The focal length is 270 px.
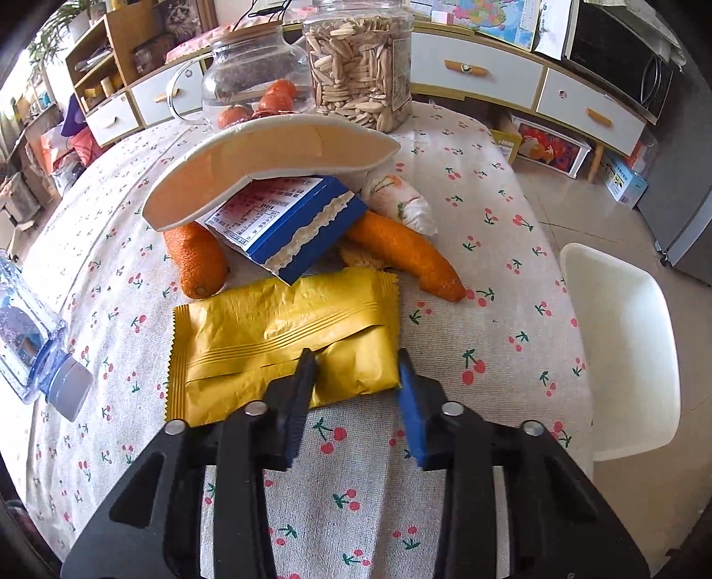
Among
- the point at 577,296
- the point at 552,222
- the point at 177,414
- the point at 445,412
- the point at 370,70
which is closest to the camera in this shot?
the point at 445,412

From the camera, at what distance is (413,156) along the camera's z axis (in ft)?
0.684

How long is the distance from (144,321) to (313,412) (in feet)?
0.421

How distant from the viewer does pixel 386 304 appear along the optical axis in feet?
0.408

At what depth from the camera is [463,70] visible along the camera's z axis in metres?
0.528

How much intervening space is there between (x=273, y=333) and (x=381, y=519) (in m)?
0.101

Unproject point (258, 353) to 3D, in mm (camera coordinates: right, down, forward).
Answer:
(-46, 30, 122)

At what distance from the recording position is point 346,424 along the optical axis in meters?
0.111

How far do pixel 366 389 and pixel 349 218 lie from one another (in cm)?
7.8

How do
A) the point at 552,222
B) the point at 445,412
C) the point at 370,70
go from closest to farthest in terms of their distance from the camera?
the point at 445,412 < the point at 370,70 < the point at 552,222

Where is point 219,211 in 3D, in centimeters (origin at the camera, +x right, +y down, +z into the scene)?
(-8.7, -5.1, 15.5)

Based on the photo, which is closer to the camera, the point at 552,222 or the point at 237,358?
the point at 237,358

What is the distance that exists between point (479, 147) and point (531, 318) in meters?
0.190

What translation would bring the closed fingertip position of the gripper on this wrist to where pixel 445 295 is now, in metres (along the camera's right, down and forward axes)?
(0.044, -0.034, 0.005)

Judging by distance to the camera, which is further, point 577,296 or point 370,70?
point 577,296

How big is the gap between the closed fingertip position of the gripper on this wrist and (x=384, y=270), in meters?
0.054

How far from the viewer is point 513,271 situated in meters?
0.155

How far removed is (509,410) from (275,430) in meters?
0.110

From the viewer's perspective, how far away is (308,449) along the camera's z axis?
0.106 meters

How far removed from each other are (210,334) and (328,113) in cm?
23.0

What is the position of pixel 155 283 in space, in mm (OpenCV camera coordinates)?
(-143, -6, 157)

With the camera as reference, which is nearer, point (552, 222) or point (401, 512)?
point (401, 512)

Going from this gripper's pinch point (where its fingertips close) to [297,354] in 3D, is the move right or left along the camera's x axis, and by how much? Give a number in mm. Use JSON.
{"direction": "left", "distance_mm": 27}

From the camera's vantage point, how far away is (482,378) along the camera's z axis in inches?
4.75

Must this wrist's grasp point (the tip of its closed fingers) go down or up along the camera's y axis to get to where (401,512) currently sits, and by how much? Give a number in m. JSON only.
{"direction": "down", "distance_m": 0.059}

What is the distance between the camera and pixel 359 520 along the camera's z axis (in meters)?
0.088

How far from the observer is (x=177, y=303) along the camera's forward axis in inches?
5.81
